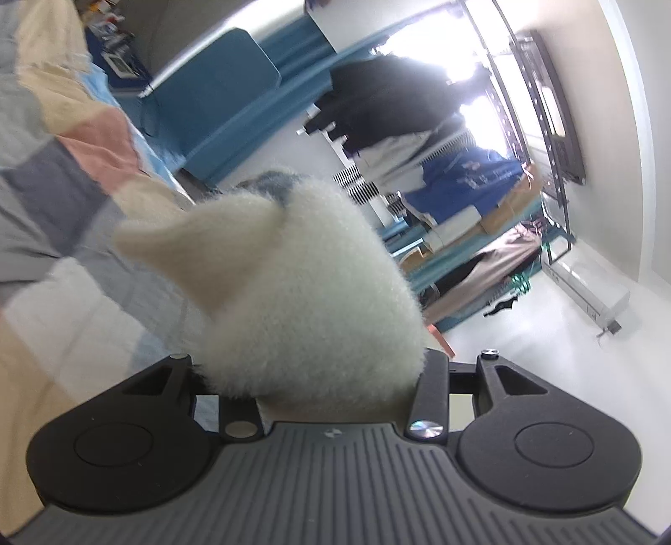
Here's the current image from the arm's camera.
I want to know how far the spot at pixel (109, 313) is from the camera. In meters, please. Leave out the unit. 0.35
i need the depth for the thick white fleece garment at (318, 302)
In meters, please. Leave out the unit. 0.08
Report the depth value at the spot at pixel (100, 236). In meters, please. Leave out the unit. 0.41
